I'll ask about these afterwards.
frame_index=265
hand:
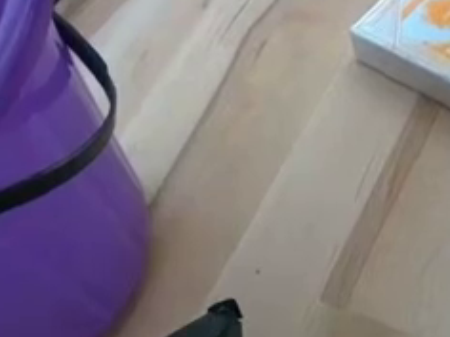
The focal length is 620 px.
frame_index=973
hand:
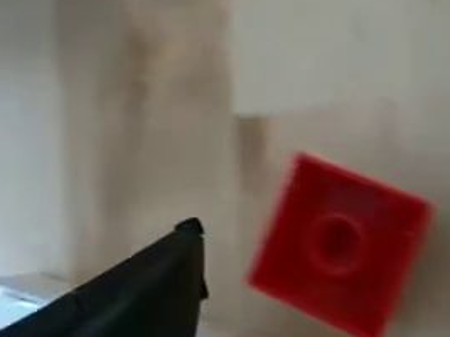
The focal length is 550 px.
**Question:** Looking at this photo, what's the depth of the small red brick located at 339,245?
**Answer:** Around 0.119 m

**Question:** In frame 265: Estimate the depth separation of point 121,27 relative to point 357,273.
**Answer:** Around 0.130 m

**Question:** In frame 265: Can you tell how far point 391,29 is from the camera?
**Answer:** Around 0.278 m

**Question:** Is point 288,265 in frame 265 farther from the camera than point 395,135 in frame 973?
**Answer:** Yep

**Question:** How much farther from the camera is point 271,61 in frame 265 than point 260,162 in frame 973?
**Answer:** 0.170 m

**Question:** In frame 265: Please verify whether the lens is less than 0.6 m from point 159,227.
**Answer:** Yep

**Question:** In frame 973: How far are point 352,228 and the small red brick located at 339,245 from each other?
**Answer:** Around 0.005 m

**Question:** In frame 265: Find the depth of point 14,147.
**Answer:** Around 0.165 m

